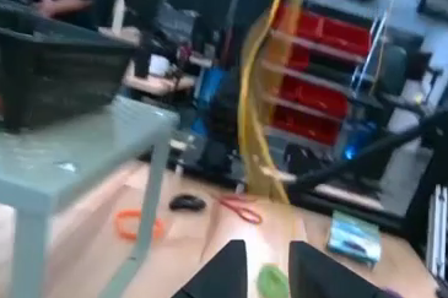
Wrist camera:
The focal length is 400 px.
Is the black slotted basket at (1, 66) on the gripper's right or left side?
Left
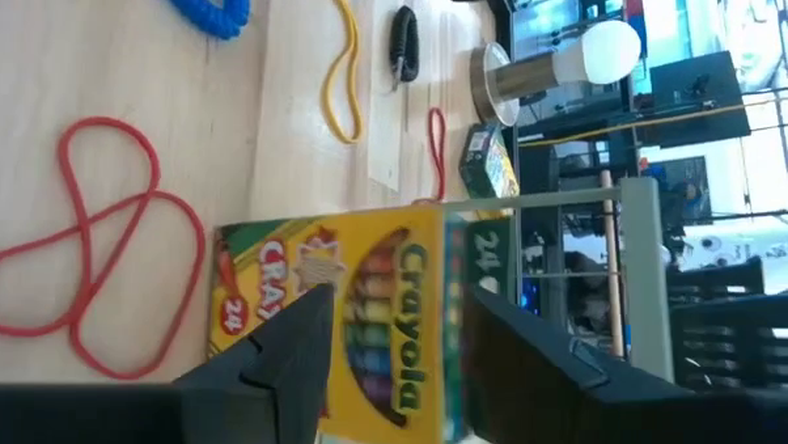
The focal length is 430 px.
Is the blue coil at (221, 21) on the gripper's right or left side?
Left
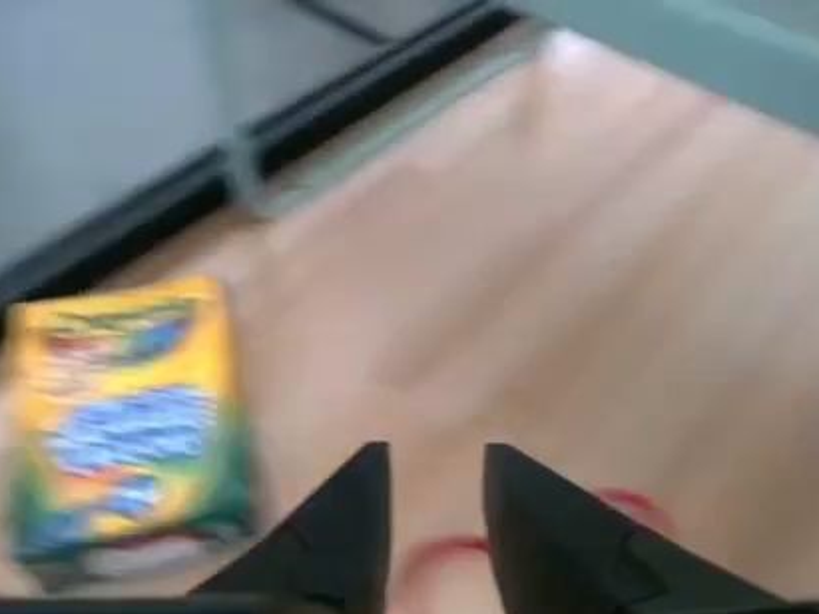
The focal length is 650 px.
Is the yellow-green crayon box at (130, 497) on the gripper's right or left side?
Left
